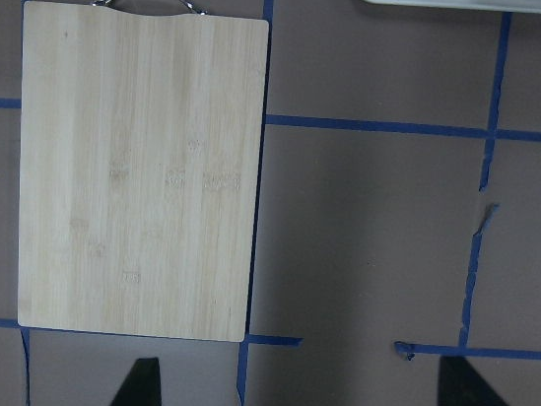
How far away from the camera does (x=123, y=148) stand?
45.9 cm

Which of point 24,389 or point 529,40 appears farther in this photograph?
point 24,389

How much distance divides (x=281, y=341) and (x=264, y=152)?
0.21 meters

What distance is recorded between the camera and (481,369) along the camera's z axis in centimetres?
50.9

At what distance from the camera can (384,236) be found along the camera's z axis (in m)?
0.49

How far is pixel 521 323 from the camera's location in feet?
1.65

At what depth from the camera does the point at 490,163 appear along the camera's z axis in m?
0.48

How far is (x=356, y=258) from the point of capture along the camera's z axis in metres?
0.49

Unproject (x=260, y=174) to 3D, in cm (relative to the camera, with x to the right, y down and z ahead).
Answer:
(-1.0, -2.9, 47.6)

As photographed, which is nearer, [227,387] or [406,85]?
[406,85]

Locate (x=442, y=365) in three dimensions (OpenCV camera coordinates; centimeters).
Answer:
(5.4, 5.1, 14.4)

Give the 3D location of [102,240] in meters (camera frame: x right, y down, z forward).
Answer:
(-0.174, 0.039, 0.471)

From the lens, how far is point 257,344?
1.638 ft

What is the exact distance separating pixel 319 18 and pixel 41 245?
1.207 ft

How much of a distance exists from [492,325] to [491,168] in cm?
17.2

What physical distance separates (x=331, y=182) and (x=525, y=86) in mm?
219

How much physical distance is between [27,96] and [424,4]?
0.41 meters

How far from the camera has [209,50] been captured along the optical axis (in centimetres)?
45.1

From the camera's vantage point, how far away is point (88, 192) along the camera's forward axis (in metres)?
0.47

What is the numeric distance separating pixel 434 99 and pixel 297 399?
0.35m

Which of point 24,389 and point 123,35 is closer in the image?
point 123,35
